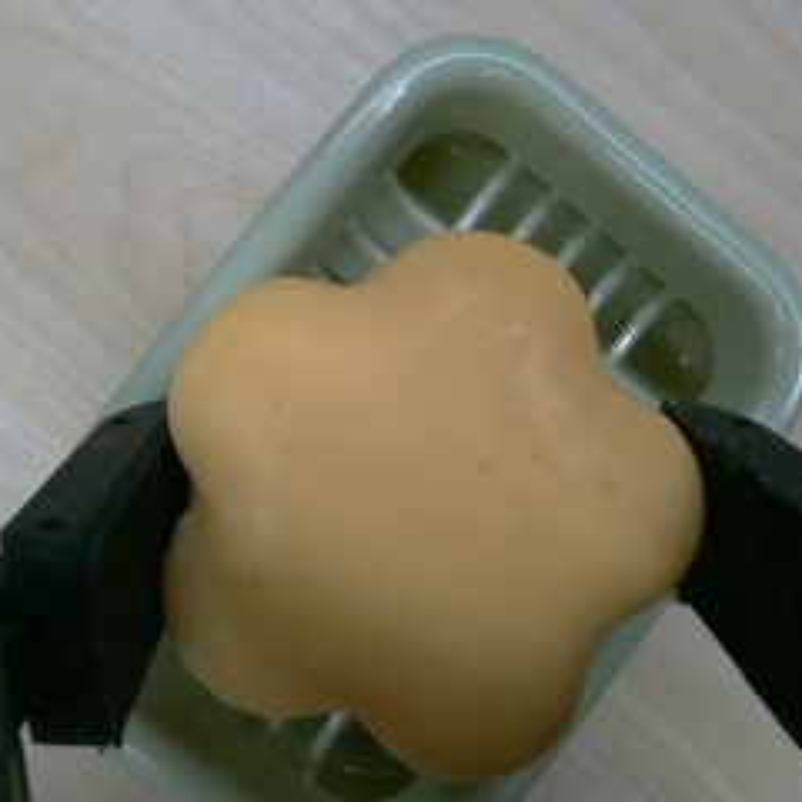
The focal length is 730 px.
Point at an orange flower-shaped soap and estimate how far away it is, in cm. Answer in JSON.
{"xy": [442, 519], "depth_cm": 7.4}
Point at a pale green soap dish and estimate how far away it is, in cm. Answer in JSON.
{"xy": [472, 142], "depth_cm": 12.2}
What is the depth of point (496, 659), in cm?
7.1
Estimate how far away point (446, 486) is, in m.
0.074
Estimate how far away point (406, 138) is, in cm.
11.7
